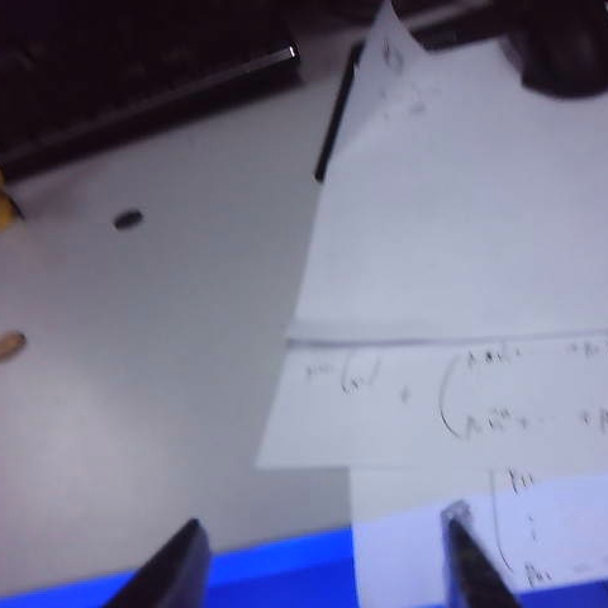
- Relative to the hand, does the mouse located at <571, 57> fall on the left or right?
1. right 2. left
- 1
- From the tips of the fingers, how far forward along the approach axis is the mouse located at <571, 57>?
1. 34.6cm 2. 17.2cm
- 1
